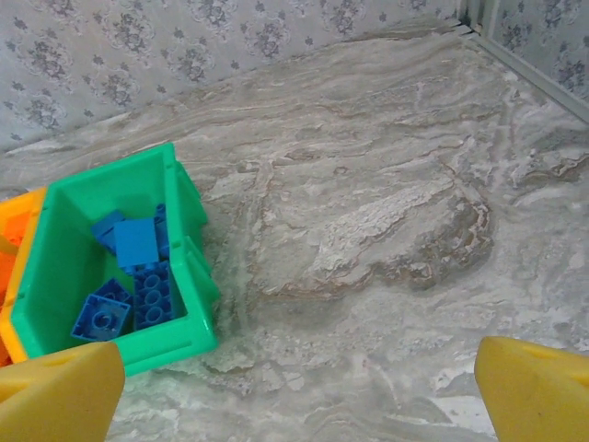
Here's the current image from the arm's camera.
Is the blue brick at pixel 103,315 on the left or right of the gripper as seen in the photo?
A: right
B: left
B
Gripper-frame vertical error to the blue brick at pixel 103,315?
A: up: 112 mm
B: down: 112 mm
B
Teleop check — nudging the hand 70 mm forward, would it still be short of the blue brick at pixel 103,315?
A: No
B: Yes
B
